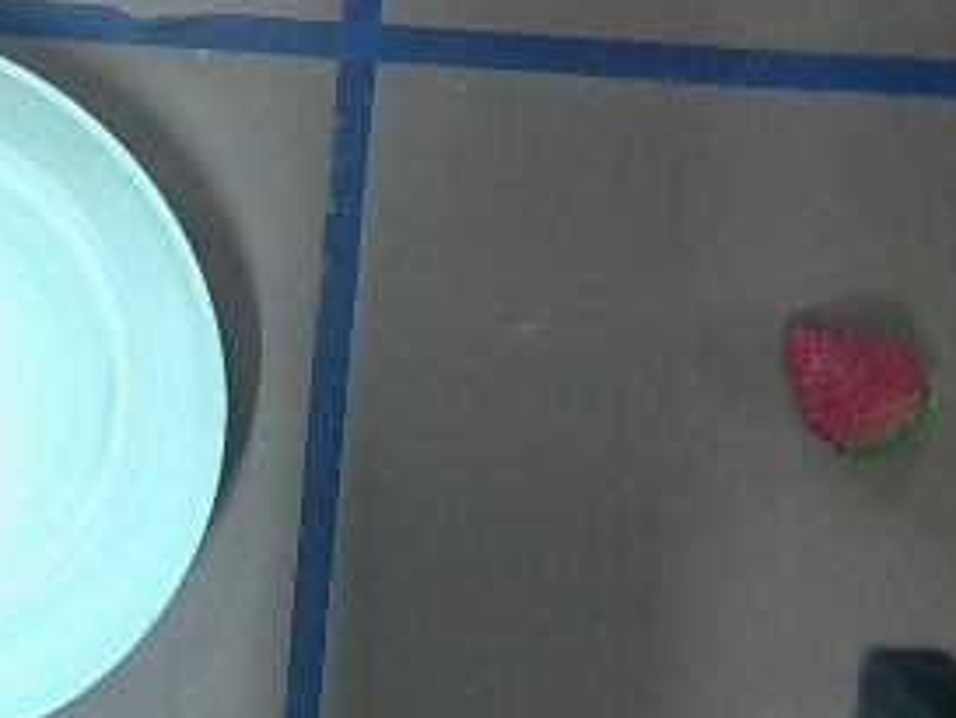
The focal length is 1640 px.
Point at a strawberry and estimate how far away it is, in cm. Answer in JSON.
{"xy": [856, 380], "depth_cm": 41.1}
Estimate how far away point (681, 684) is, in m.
0.454
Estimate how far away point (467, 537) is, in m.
0.449
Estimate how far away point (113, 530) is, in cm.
43.8
